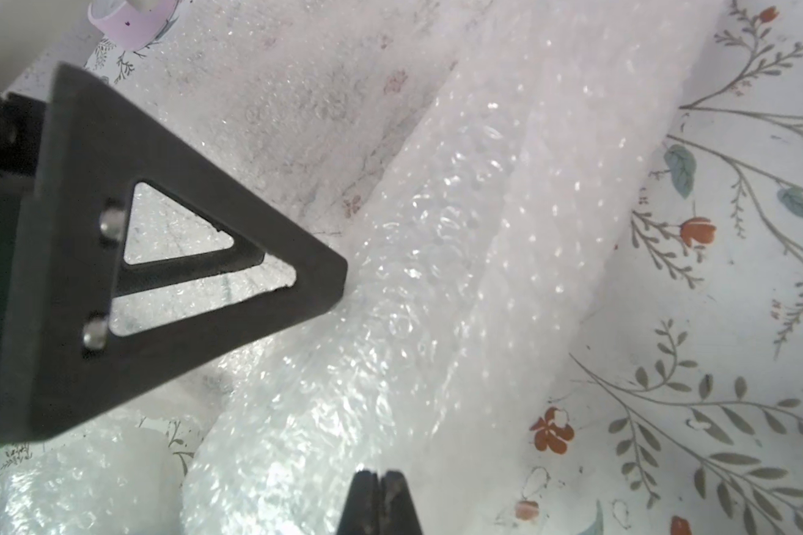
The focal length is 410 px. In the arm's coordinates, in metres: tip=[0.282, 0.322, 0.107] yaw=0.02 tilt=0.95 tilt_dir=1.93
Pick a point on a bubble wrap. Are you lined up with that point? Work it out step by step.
Bubble wrap: pixel (495, 209)
Going straight down, the gripper lands at: (422, 490)
Error right in the picture ≈ 0.030 m
Error up in the picture ≈ 0.073 m
Picture right, in the arm's axes = (cos(yaw), sin(yaw)) = (cos(0.02), sin(0.02)) = (1.000, 0.020)
Picture up, in the arm's axes = (-sin(yaw), cos(yaw)) = (-0.020, 1.000)
Move = error right × picture right + error up × picture up = 0.030 × (1.000, 0.020) + 0.073 × (-0.020, 1.000) = (0.029, 0.074) m
Target = tip + move = (0.282, 0.322) + (0.029, 0.074) = (0.311, 0.396) m
Distance to move = √(0.029² + 0.074²) = 0.079 m
Lined up (within 0.02 m)? 0.079 ≥ 0.02, so no
